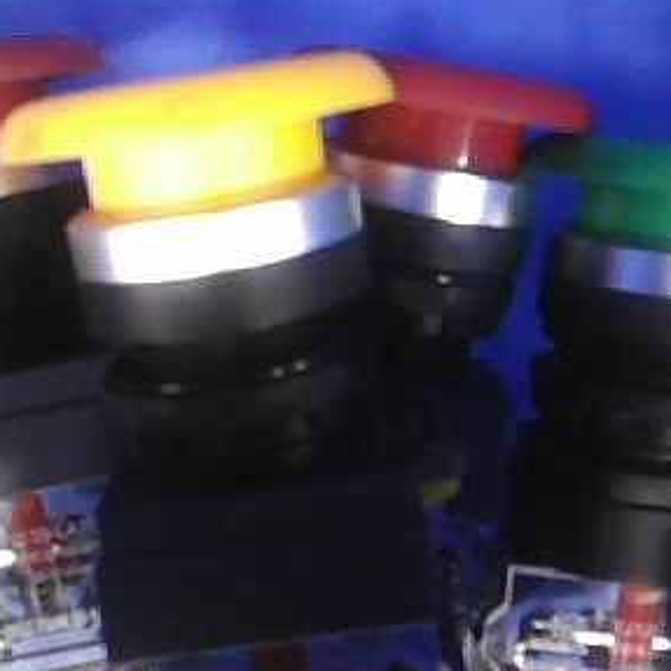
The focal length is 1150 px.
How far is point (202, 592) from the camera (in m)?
0.107
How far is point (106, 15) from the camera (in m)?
0.151
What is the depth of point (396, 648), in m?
0.107
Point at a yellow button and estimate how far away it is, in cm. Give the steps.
Position in the image: (225, 136)
Edge pixels: (188, 76), (210, 207)
Span in the image = √((210 − 188)² + (207 − 76)²) = 133 px
Physical span ≈ 1.2 cm
Distance from the camera = focal length × physical span / span in the image = 1150 × 1.2 / 133 = 10.4 cm
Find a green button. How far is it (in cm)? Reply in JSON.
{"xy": [651, 195], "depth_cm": 12.8}
